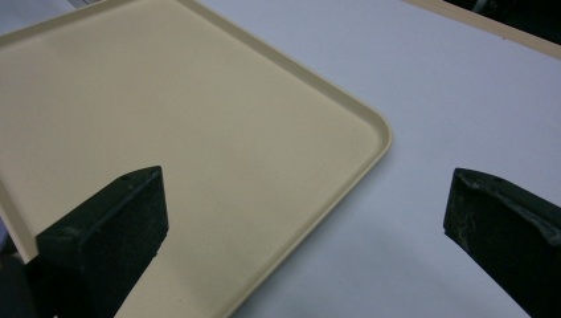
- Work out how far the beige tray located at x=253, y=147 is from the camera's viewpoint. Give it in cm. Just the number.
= 24.4
